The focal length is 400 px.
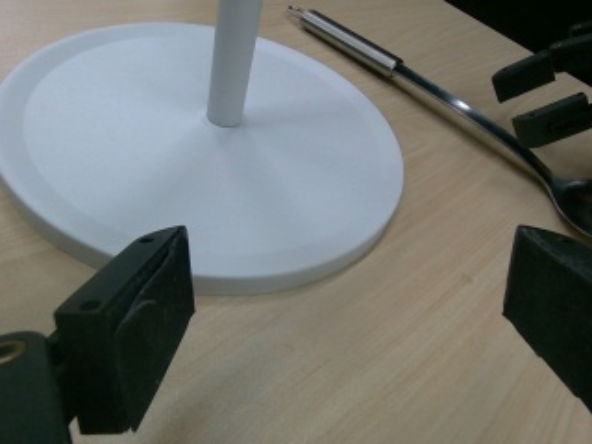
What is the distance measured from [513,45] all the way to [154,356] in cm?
54.9

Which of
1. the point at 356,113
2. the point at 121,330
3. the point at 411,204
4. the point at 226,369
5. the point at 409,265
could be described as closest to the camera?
the point at 121,330

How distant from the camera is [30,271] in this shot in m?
0.149

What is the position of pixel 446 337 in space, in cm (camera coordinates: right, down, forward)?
(6.6, 5.0, 17.2)

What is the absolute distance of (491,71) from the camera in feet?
1.312

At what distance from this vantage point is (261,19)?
342 mm

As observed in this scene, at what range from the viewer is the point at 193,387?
0.135 m

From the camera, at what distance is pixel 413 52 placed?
0.380m

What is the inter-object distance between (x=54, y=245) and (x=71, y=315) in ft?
0.370

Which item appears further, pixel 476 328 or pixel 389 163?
pixel 389 163

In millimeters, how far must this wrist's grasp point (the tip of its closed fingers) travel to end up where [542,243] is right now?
49

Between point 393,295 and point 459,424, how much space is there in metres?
0.057

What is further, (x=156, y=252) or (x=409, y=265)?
(x=409, y=265)

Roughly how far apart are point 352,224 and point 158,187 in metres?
0.089

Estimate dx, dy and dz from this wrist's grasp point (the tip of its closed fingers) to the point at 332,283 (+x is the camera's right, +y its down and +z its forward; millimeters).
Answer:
(3, 20, 64)

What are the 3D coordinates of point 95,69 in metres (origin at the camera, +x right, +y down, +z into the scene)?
(-0.109, -0.083, 0.220)

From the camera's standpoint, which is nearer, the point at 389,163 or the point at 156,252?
the point at 156,252

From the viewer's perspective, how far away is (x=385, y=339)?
0.541 ft

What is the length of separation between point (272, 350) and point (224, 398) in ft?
0.080

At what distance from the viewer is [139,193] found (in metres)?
0.172

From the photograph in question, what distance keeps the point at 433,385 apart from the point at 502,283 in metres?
0.077

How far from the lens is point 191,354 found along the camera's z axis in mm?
143

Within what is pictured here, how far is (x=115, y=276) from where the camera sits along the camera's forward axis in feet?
0.236

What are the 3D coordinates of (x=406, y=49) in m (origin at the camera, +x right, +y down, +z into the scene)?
(0.106, -0.166, 0.380)

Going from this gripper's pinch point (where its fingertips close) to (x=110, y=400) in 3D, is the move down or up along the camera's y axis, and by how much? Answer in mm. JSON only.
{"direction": "down", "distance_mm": 21}

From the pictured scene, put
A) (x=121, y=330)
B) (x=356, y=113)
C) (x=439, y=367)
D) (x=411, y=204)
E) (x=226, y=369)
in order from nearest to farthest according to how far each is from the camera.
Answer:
(x=121, y=330)
(x=226, y=369)
(x=439, y=367)
(x=411, y=204)
(x=356, y=113)

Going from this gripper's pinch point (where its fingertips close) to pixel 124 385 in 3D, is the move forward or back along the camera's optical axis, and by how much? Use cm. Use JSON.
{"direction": "back", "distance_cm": 4.7}
